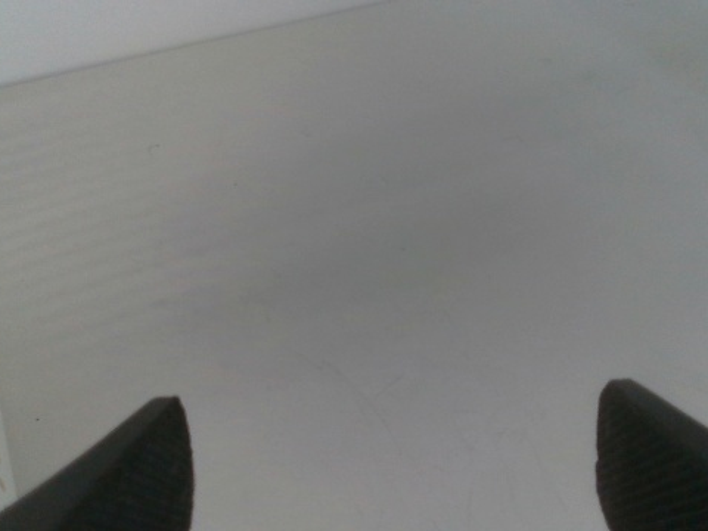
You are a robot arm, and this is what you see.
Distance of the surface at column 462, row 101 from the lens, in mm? 559 mm
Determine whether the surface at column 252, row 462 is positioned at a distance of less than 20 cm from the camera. no
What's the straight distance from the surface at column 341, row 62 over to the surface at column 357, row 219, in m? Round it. 0.20 m
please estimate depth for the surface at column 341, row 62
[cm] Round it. 60 cm
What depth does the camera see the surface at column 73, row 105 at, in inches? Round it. 22 in
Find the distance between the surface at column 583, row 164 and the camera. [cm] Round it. 50 cm
